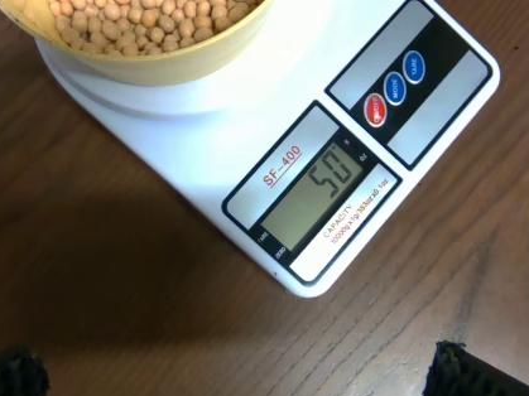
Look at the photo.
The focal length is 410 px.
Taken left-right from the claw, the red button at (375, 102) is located 0.06 m to the right.
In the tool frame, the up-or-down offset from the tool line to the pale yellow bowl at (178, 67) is 0.06 m up.
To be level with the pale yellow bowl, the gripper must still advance 0.09 m.
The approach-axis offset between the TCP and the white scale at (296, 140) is 0.11 m.
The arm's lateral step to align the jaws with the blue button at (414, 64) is 0.08 m to the right.
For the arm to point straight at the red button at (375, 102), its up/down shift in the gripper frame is 0.04 m up.
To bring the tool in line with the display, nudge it right.
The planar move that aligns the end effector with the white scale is 0.03 m to the right and 0.03 m up.
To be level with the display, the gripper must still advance 0.10 m.
